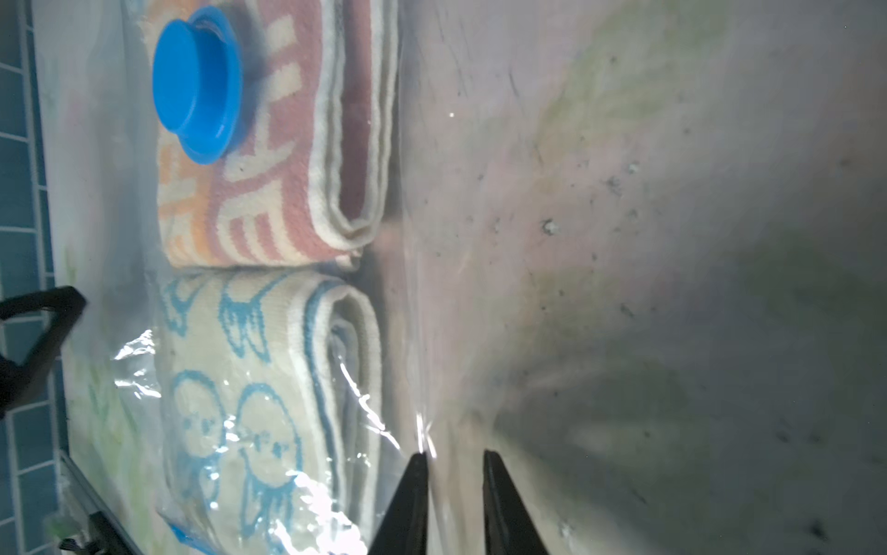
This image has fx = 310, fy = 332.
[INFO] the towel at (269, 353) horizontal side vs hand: left
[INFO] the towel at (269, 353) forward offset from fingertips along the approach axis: 1.2 in
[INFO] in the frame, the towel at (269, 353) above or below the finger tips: above
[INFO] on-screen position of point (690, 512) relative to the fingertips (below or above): below
